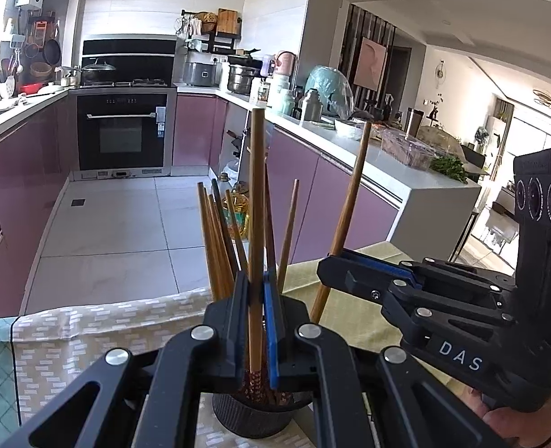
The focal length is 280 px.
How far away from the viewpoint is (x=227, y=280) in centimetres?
19.6

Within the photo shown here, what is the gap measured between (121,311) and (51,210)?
1691 millimetres

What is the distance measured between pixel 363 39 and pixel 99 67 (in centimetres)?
310.0

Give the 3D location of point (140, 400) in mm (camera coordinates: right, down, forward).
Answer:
(-38, 52, 62)

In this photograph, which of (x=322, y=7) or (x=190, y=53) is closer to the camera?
(x=322, y=7)

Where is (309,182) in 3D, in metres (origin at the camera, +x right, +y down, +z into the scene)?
(0.138, -0.162, 1.094)

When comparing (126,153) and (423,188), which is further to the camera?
(126,153)

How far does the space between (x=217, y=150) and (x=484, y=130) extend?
623.7 centimetres

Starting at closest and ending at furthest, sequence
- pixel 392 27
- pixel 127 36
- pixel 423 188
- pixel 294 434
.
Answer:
pixel 294 434 → pixel 423 188 → pixel 127 36 → pixel 392 27

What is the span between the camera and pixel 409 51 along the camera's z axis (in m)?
3.52

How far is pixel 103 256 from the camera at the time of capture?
1.32 m

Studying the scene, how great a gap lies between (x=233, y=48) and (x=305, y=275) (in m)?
2.70

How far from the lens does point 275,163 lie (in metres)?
1.34

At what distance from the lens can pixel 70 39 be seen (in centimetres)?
154.6

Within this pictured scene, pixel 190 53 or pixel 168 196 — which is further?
pixel 190 53

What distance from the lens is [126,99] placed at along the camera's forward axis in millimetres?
1768

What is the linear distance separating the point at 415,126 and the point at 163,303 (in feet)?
4.20

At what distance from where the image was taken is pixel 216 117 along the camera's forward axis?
2.15 meters

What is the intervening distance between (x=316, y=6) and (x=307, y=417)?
1.99m

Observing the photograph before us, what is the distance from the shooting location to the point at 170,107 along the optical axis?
6.424 ft

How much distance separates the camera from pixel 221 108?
6.731 feet

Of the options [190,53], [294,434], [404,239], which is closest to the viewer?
[294,434]

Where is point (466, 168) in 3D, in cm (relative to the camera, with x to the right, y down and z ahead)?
(160.2, -42.6, 187.9)
